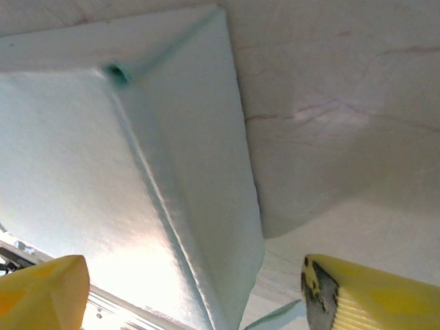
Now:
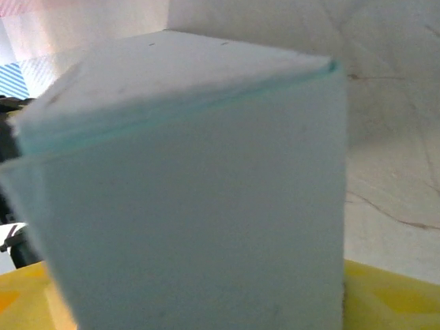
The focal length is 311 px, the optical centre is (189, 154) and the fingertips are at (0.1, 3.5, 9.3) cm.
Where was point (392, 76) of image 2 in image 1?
[102, 6]
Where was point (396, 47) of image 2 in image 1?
out of view
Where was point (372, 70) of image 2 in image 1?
[90, 8]
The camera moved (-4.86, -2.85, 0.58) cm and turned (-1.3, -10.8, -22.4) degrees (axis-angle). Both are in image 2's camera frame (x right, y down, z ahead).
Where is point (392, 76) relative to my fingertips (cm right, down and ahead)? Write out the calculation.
Same point in image 1: (102, 6)
Lens distortion: small
Corrected for the turn = (102, 6) rotated by (1.3, 10.8, 22.4) degrees = (224, -11)
Shift in x = 224 - 392 = -168 px
Pixels from centre = 224 - 189 = 35 px
Depth = (focal length × move right - pixels from centre × move ahead) / shift = (311 × (-4.86) - 35 × 0.58) / (-168) = (-1511.46 - 20.3) / (-168) = -1531.76 / (-168) = 9.1 cm
Right of the camera = (x - centre x) × depth / focal length = (392 - 189) × 9.1 / 311 = 5.9 cm
Down from the camera = (y - centre y) × depth / focal length = (76 - 154) × 9.1 / 311 = -2.3 cm
From the fingertips = (right, down, depth) - fingertips = (5.9, -2.3, 9.1) - (0.1, 3.5, 9.3) = (5.8, -5.8, -0.2) cm
Between the fingers? no
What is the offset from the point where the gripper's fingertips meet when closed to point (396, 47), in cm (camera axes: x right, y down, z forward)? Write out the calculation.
Same point in image 1: out of view, so can't triangulate
Depth ≈ 8.7 cm
Right of the camera = (x - centre x) × depth / focal length = (396 - 189) × 8.7 / 311 = 5.8 cm
Down from the camera = (y - centre y) × depth / focal length = (47 - 154) × 8.7 / 311 = -3.0 cm
From the fingertips = (right, down, depth) - fingertips = (5.8, -3.0, 8.7) - (0.1, 3.5, 9.3) = (5.7, -6.5, -0.6) cm
Between the fingers? no
